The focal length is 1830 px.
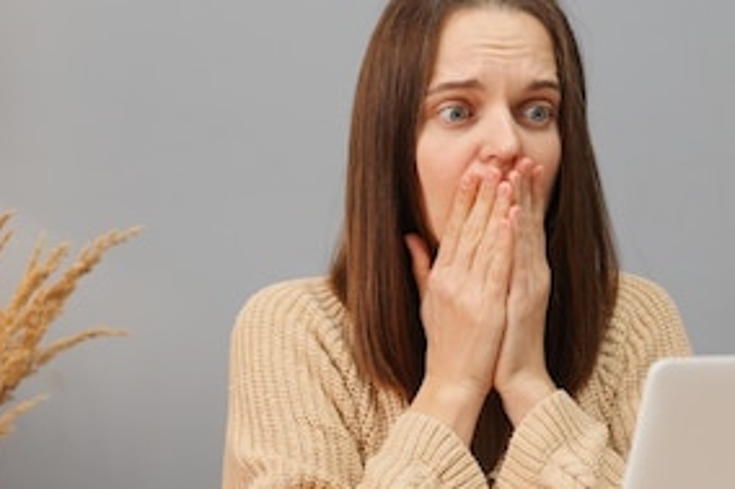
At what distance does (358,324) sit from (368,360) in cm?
4

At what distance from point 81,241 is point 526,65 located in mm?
910

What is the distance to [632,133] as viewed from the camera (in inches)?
99.3

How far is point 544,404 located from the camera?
1563 millimetres

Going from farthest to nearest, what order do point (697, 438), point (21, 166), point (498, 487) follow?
point (21, 166) → point (498, 487) → point (697, 438)

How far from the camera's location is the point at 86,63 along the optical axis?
2470 mm

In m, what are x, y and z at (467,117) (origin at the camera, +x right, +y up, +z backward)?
(0.09, 0.12, -1.75)

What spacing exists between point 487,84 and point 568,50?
4.7 inches

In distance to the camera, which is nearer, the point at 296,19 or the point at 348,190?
the point at 348,190

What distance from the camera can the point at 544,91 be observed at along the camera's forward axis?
5.76 ft

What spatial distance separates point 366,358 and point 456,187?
18cm

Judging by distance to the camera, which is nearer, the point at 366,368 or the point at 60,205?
the point at 366,368

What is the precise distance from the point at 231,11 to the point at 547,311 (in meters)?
0.87

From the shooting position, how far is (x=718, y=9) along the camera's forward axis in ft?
8.32

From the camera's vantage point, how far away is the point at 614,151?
2522 millimetres

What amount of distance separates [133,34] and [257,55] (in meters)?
0.17

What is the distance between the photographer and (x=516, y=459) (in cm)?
153

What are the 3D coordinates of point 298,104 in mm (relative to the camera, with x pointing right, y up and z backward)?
(-94, 190, -2500)

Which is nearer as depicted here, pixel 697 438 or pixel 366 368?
pixel 697 438

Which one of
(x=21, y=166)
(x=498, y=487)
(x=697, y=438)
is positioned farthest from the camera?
(x=21, y=166)

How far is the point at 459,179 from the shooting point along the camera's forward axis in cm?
173

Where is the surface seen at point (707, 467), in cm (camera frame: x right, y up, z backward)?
(15, -10, -80)

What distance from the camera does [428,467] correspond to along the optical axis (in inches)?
58.0
